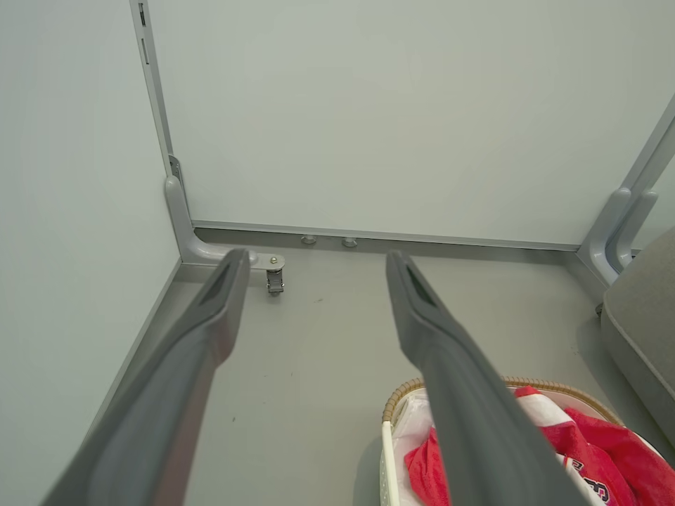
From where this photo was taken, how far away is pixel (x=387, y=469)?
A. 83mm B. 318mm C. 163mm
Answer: B
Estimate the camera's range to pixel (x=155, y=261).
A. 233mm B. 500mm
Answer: B
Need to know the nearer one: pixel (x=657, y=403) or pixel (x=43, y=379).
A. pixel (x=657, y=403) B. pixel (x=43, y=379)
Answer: B
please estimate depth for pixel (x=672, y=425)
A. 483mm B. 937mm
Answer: A
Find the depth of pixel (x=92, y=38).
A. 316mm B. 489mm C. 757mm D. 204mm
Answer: A
